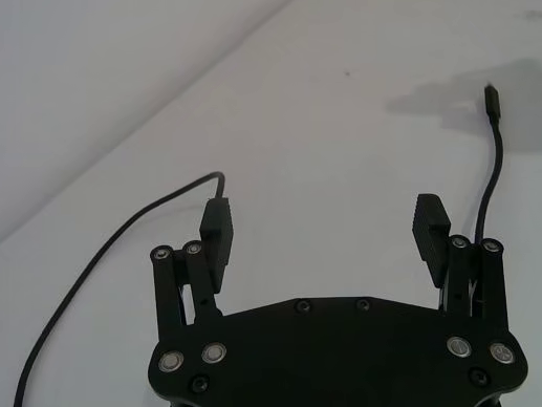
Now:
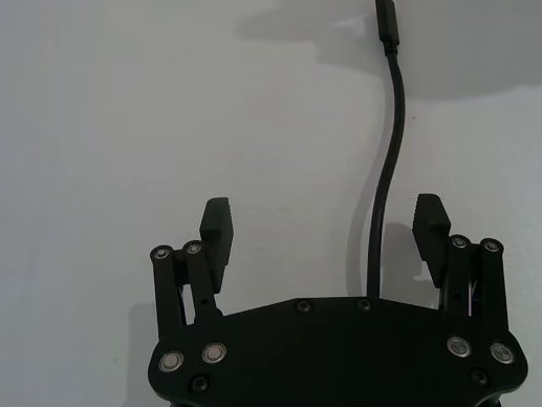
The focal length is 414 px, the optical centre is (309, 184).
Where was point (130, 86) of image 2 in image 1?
[312, 143]
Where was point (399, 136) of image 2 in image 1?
[499, 177]
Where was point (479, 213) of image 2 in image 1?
out of view
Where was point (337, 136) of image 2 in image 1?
[453, 177]
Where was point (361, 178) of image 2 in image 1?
[470, 204]
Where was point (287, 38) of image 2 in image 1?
[418, 113]
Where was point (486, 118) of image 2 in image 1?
out of view
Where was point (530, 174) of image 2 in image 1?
out of view
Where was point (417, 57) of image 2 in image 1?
[514, 126]
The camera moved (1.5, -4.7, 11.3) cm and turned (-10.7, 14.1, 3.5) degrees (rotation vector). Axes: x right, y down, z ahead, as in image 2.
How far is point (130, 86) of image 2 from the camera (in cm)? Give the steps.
Same point in image 1: (312, 143)
Lens distortion: small
Without the rotation = (312, 143) rotated by (10.7, -14.1, -3.5) degrees = (201, 63)
Parallax in x = 201 - 130 = 71 px
Pixels from centre = 201 - 309 = -108 px
Depth = (focal length * move right - pixels from centre * move ahead) / parallax = (414 * 1.5 - (-108) * 11.3) / 71 = (621 - (-1220.4)) / 71 = 1841.4 / 71 = 25.9 cm
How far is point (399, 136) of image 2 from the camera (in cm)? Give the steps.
Same point in image 1: (499, 177)
Lens distortion: small
Without the rotation = (499, 177) rotated by (10.7, -14.1, -3.5) degrees = (386, 94)
Parallax in y = 94 - 136 = -42 px
Pixels from centre = 94 - 184 = -90 px
Depth = (focal length * move down - pixels from centre * move ahead) / parallax = (414 * (-4.7) - (-90) * 11.3) / (-42) = (-1945.8 - (-1017)) / (-42) = -928.8 / (-42) = 22.1 cm
